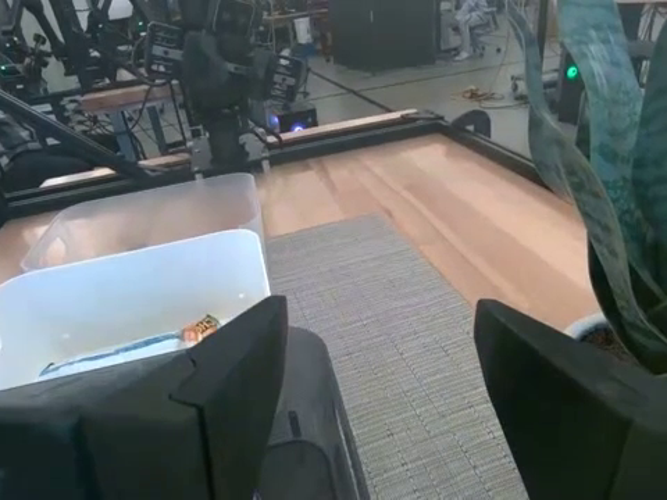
(1) Can you see if the white bin at pixel (71, 310) is left of the fingertips? Return a boolean.
Solution: true
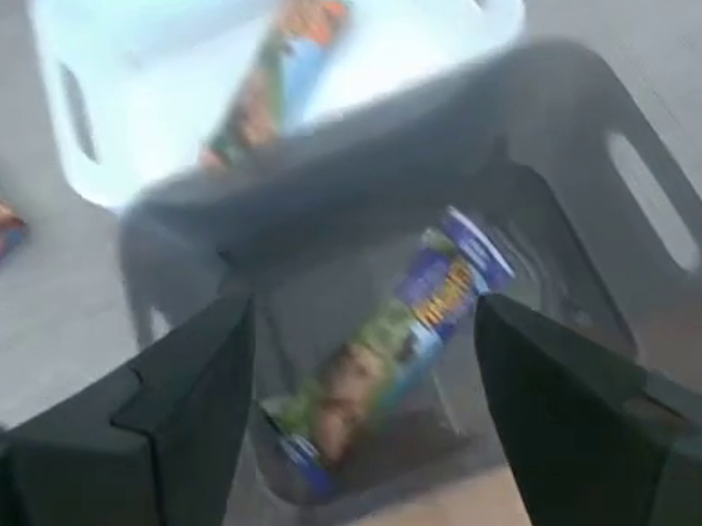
(2) Can you see if the dark bin at pixel (296, 229) is left of the fingertips? Return a boolean.
Solution: true
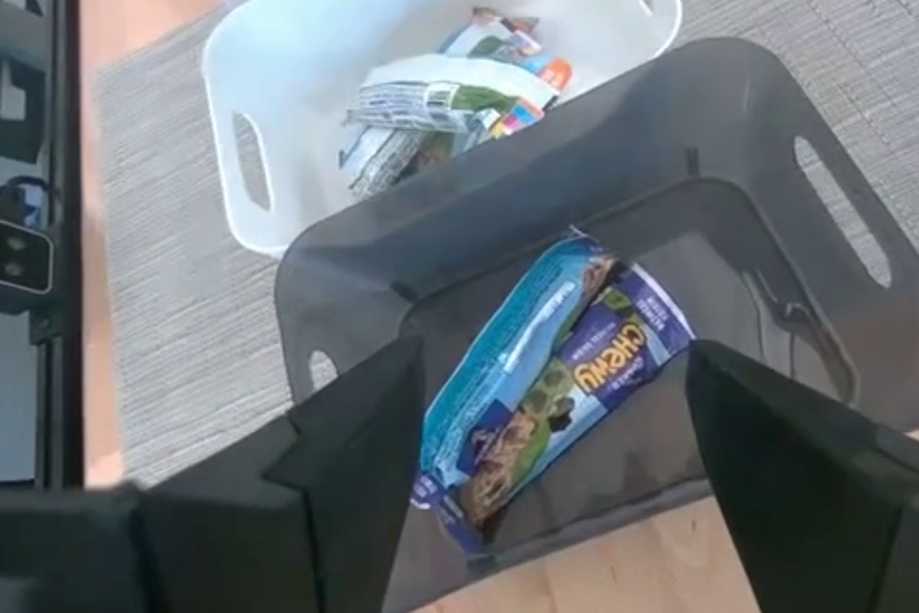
(3) Can you see if the white bin at pixel (372, 8) is left of the fingertips? Return a boolean.
Solution: true
